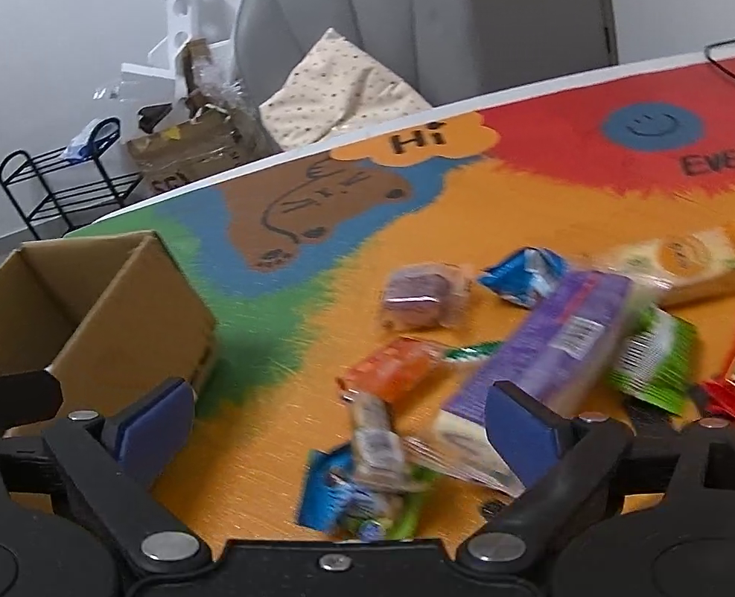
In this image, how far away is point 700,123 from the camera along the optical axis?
0.409 m

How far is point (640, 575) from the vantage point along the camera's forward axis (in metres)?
0.052

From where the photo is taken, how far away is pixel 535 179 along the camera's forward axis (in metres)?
0.417

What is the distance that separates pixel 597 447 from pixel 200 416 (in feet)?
0.948

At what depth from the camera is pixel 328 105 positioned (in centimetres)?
101.1

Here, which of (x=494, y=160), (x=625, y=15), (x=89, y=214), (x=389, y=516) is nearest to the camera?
(x=389, y=516)

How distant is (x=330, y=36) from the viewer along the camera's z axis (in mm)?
997

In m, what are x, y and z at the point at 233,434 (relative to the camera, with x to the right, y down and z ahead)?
(-0.078, 0.081, 0.315)

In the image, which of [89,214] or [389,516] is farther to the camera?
[89,214]

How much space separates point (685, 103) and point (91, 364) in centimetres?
51.9

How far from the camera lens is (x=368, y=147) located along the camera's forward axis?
0.538 m

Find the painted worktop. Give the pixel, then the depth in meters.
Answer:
(543, 209), 0.388 meters

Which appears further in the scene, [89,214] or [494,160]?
[89,214]

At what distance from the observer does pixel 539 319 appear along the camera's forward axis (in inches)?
10.11

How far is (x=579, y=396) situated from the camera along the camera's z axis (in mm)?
230

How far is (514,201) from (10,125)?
7.839ft

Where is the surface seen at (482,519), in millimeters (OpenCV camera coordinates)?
(53, 101, 237)

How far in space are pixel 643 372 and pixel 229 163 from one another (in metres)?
1.727
